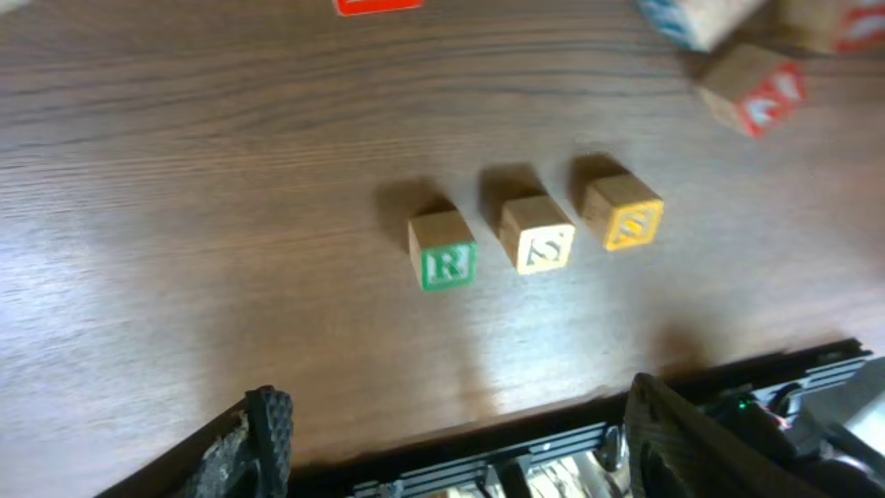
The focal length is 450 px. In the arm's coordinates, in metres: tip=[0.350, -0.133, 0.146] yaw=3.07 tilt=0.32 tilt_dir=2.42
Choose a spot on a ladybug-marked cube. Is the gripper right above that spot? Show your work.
Ladybug-marked cube: pixel (751, 89)
Going straight down, the gripper lands at: (359, 131)
Gap right in the image ≈ 0.191 m
Gap up in the image ≈ 0.017 m
Image right, in the arm's axes = (cos(yaw), sin(yaw)) = (cos(3.07), sin(3.07)) = (-0.997, 0.072)
Image up, in the arm's axes = (-sin(yaw), cos(yaw)) = (-0.072, -0.997)
Move = gap right × image right + gap up × image up = 0.191 × (-0.997, 0.072) + 0.017 × (-0.072, -0.997) = (-0.192, -0.003) m
Target = tip + move = (0.350, -0.133) + (-0.192, -0.003) = (0.158, -0.136) m
Distance to move = √((-0.192)² + (-0.003)²) = 0.192 m
Lined up (within 0.02 m)? 0.192 ≥ 0.02, so no
